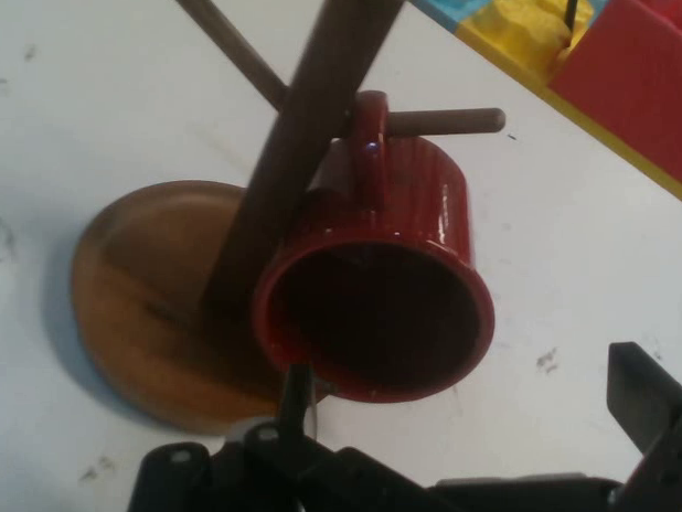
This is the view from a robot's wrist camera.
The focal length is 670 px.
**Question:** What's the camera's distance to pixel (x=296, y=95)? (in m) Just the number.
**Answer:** 0.244

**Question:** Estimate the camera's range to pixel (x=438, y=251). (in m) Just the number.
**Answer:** 0.249

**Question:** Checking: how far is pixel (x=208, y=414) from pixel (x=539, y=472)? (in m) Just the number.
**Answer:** 0.190

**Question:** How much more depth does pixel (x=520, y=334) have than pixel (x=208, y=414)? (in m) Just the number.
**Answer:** 0.134

